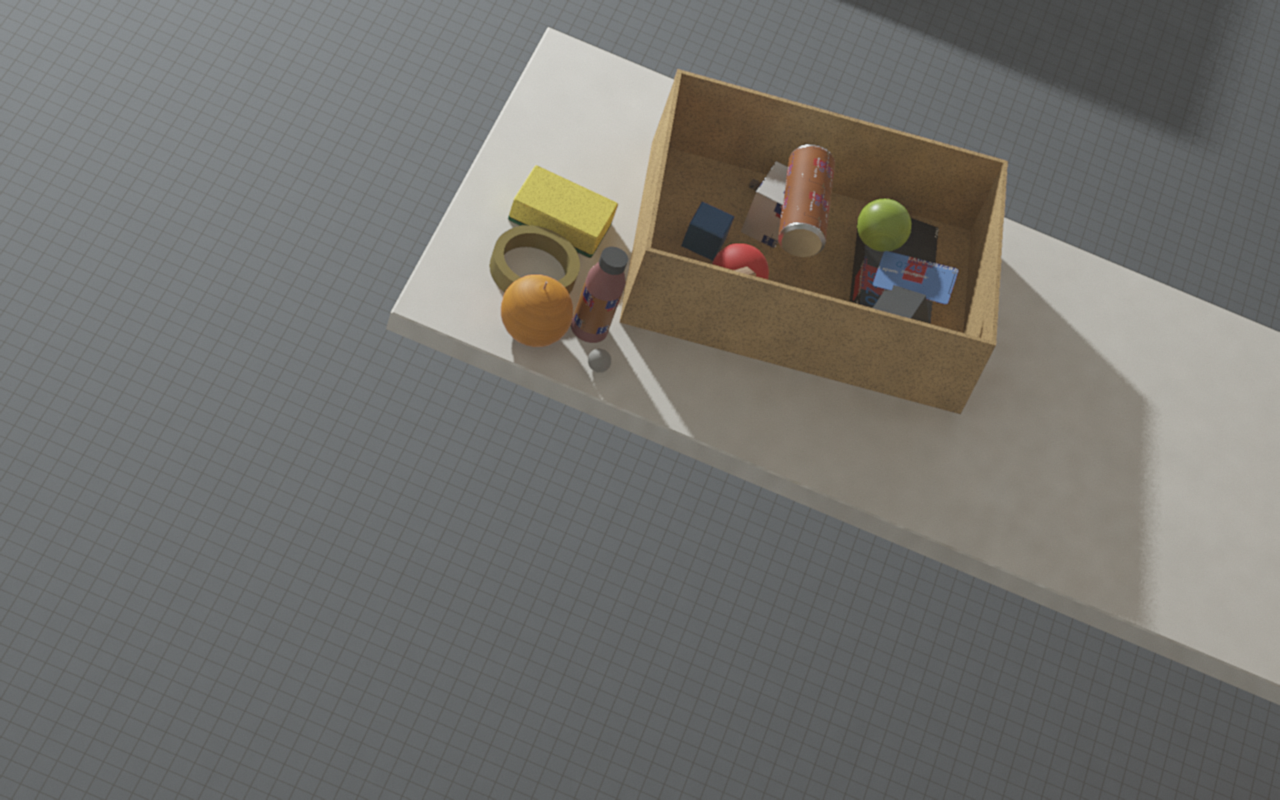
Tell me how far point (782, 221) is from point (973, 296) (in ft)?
0.844

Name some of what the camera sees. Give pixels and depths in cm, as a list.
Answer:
- cube [707,231]: 341.6 cm
- box [767,208]: 344.7 cm

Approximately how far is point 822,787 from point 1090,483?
76.0 cm

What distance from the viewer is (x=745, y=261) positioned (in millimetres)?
3368

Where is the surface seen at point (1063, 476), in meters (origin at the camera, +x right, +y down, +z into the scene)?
(0.474, 0.086, 3.368)

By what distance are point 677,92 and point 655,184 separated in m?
0.141

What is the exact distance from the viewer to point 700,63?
189.45 inches

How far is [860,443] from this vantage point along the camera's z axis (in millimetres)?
3323

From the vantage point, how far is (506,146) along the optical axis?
348.7 centimetres

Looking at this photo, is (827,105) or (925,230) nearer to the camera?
(925,230)

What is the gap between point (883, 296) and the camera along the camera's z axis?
336.0cm

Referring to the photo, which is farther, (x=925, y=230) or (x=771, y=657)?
(x=771, y=657)

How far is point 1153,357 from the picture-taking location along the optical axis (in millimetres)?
3529

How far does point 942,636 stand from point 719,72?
1.105 m

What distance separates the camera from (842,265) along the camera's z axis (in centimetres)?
349.4

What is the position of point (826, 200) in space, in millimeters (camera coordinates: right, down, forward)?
(210, -225, 3392)

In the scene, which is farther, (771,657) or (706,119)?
(771,657)

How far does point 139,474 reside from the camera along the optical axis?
400.2cm
